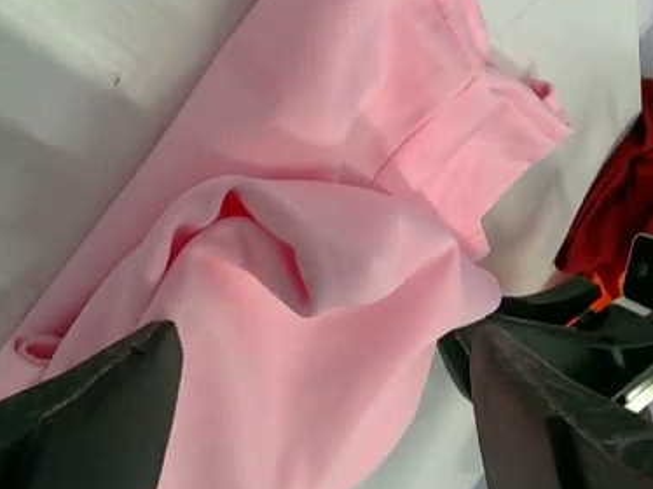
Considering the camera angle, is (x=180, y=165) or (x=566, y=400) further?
(x=180, y=165)

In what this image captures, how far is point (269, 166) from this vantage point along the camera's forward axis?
6.96 inches

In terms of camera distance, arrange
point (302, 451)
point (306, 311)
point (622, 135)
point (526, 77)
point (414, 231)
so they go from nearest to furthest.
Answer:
point (306, 311) → point (414, 231) → point (302, 451) → point (526, 77) → point (622, 135)

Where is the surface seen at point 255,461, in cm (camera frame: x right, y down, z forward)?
(-2.1, 6.5, 20.2)

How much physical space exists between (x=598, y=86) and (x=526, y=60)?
0.118 m

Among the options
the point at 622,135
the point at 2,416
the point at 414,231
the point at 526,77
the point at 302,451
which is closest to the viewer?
the point at 2,416

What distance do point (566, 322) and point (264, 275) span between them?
11.22 inches

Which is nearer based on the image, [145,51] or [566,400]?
[566,400]

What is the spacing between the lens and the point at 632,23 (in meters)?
0.396

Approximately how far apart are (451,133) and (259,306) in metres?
0.111

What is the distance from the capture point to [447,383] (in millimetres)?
479

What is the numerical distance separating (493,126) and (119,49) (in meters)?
0.185

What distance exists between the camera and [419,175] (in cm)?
25.5

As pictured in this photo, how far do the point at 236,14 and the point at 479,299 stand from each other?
13.8cm

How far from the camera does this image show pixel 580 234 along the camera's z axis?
20.82 inches

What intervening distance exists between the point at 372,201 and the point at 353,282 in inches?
1.49

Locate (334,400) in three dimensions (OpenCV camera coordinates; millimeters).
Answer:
(3, 50, 218)

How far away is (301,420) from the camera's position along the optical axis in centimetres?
21.5

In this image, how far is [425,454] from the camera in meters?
0.529

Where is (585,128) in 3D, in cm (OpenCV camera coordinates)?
(16.4, -7.3, 42.9)

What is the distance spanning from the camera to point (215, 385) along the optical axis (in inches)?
6.98

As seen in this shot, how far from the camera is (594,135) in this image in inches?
17.66

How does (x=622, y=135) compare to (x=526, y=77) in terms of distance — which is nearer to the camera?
(x=526, y=77)
